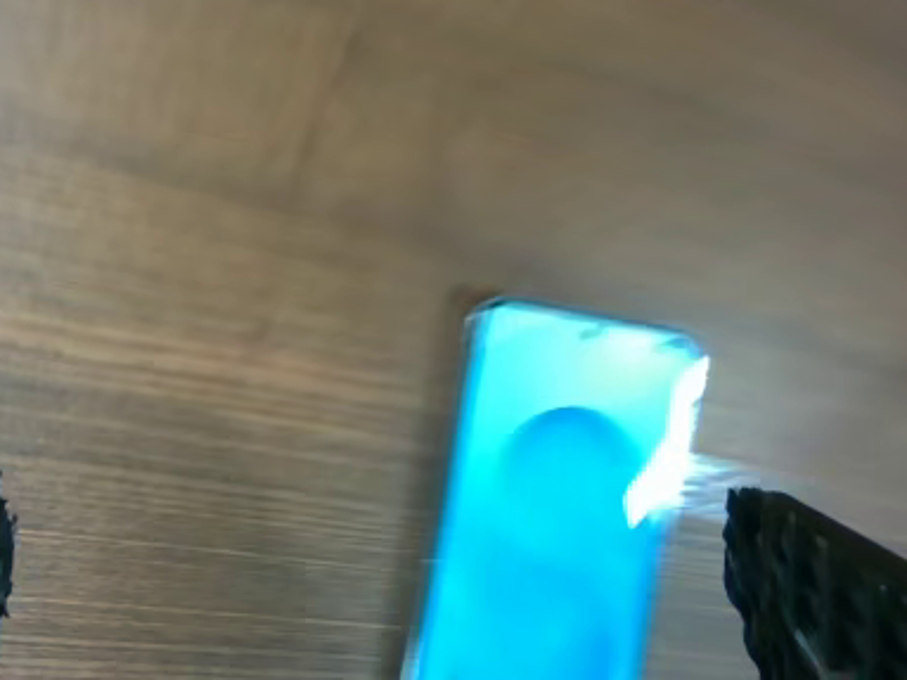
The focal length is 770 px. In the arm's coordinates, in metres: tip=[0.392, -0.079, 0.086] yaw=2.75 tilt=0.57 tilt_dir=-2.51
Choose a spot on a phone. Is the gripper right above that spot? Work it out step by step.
Phone: pixel (583, 382)
Spot straight below the gripper: (249, 403)
Offset right in the picture ≈ 0.089 m
Offset up in the picture ≈ 0.003 m
Picture right, in the arm's axes = (cos(yaw), sin(yaw)) = (cos(2.75), sin(2.75)) = (-0.924, 0.382)
Picture up, in the arm's axes = (-sin(yaw), cos(yaw)) = (-0.382, -0.924)
Move = offset right × picture right + offset up × picture up = 0.089 × (-0.924, 0.382) + 0.003 × (-0.382, -0.924) = (-0.083, 0.031) m
New position = tip + move = (0.392, -0.079) + (-0.083, 0.031) = (0.309, -0.048) m
Distance to move = √((-0.083)² + 0.031²) = 0.089 m
Lined up (within 0.02 m)? 0.089 ≥ 0.02, so no
